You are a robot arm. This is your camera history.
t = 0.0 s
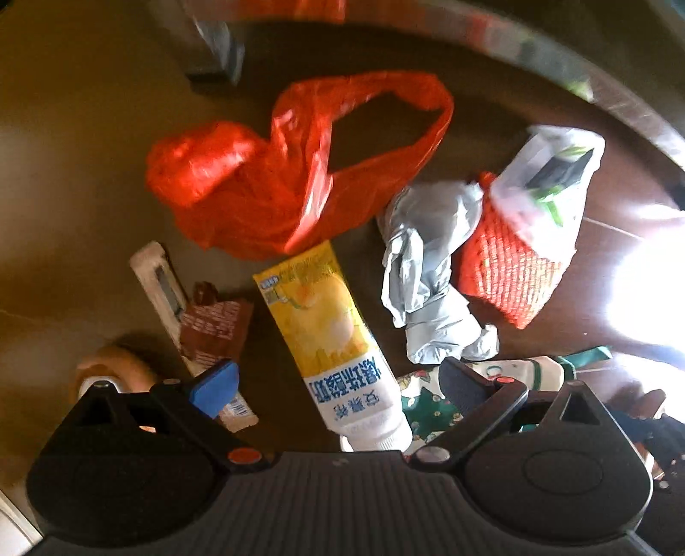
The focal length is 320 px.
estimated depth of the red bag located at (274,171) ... 19.0 centimeters.
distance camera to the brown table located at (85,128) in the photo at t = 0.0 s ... 20.3 centimeters.
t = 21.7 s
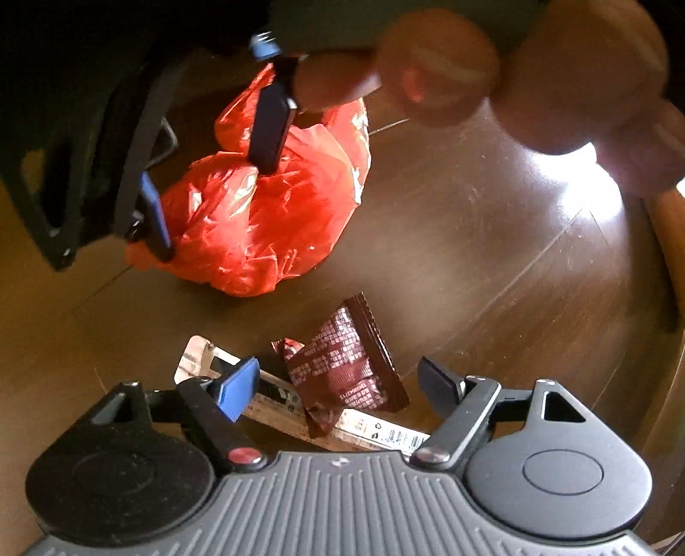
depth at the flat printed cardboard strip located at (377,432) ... 18.1 centimeters.
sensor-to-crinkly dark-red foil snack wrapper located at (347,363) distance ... 16.0 centimeters.
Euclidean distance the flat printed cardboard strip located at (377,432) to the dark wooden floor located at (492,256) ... 14.8 centimeters.
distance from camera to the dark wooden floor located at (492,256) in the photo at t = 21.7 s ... 21.9 centimeters.
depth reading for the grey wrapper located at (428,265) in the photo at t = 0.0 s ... 18.6 centimeters.
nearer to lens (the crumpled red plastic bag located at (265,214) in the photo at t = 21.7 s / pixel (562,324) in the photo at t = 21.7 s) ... The crumpled red plastic bag located at (265,214) in the photo at t = 21.7 s.
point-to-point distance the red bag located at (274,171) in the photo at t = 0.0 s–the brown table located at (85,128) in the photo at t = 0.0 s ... 21.1 centimeters.
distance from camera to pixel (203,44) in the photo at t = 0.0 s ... 13.6 centimeters.
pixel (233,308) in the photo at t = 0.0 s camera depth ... 20.5 centimeters.
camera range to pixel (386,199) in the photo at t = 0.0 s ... 19.7 centimeters.
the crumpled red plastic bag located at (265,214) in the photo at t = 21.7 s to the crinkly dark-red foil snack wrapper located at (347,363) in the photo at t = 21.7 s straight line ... 9.0 centimeters.
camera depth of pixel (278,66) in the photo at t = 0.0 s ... 20.3 centimeters.
